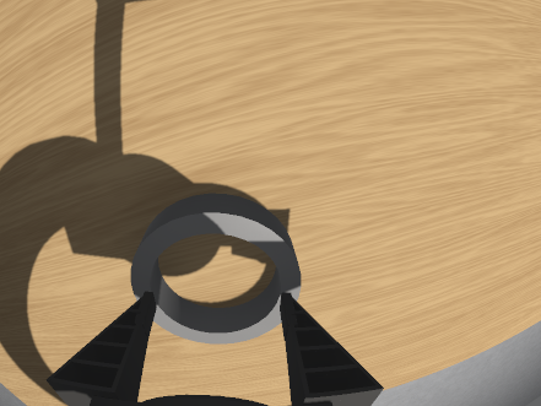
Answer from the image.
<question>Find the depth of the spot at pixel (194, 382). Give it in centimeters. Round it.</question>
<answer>Roughly 24 centimeters.</answer>
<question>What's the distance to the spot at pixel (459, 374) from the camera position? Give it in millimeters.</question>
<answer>Roughly 1549 millimeters.</answer>
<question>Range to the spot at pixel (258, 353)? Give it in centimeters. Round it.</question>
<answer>Roughly 23 centimeters.</answer>
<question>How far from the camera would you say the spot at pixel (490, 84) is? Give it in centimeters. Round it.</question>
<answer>Roughly 15 centimeters.</answer>
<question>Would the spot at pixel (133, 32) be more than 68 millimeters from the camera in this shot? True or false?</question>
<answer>True.</answer>
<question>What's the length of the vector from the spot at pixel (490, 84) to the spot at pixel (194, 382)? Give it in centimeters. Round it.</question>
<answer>Roughly 34 centimeters.</answer>
